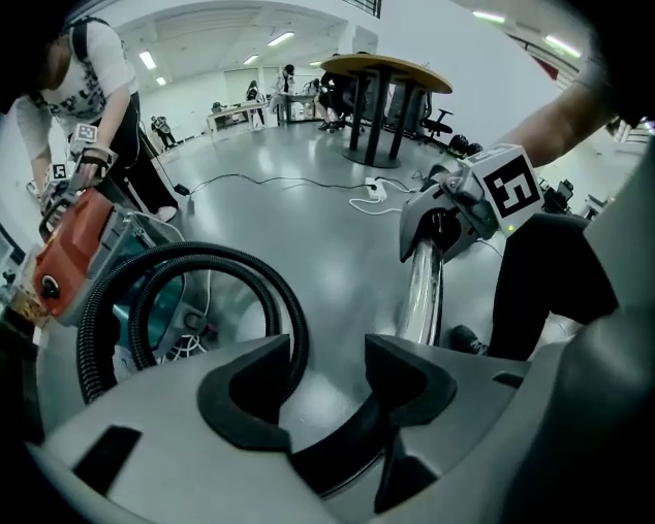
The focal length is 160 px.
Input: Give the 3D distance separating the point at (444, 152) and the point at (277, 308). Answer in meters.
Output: Around 3.554 meters, point to point.
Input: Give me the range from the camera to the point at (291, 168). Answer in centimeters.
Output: Estimated at 101.5 centimeters.
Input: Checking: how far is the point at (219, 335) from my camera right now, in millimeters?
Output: It's roughly 382 millimeters from the lens.
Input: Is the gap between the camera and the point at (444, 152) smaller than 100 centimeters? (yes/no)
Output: No
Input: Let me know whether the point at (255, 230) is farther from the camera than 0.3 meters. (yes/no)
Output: Yes
